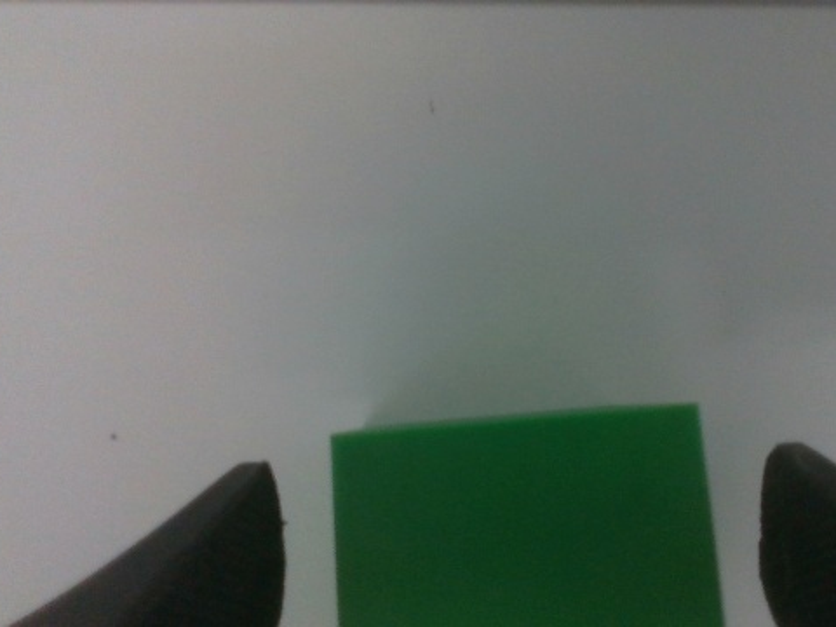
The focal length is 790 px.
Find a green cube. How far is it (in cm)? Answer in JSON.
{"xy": [525, 521], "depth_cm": 12.0}
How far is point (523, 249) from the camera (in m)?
0.175
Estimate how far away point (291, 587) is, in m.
0.160
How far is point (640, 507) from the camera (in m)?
0.125
